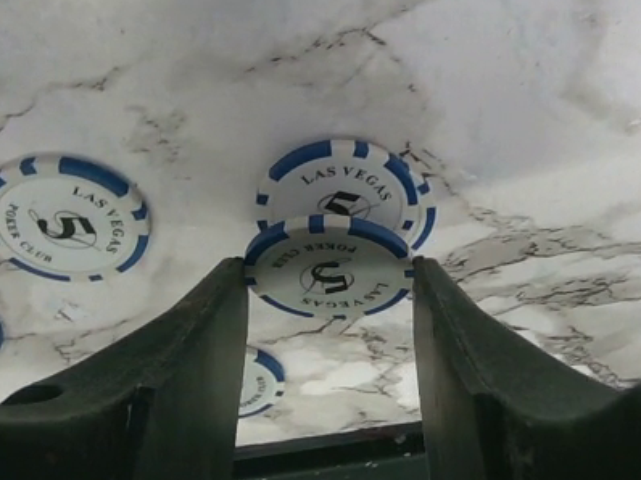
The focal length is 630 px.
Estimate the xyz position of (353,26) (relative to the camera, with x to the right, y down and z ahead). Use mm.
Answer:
(7, -44, 129)

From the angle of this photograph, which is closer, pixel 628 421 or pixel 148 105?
pixel 628 421

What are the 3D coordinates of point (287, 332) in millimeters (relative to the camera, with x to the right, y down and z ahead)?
(-10, 28, 199)

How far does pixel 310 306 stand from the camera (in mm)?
160

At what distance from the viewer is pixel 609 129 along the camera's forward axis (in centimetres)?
15.0

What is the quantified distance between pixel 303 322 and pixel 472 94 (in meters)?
0.089

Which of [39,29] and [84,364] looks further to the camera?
[39,29]

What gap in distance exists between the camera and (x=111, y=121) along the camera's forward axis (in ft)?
0.467

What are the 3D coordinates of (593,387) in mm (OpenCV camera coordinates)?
(33, 18, 76)

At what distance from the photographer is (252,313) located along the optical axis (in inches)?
7.53

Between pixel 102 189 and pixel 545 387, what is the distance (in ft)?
0.378

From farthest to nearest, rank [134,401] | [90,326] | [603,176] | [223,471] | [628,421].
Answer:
[90,326] → [603,176] → [223,471] → [134,401] → [628,421]

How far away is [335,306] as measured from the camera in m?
0.160

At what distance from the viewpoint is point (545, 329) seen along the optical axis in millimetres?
206

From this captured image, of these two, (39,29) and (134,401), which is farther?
(39,29)

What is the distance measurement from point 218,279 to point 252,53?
4.7 centimetres

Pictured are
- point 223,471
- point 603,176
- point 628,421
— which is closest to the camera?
point 628,421

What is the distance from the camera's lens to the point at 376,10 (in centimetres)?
12.6

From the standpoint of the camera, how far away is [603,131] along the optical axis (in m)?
0.151

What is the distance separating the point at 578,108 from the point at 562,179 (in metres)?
0.022

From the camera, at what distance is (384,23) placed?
0.128m

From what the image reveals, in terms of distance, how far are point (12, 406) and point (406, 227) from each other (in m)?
0.110

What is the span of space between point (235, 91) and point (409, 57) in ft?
0.127
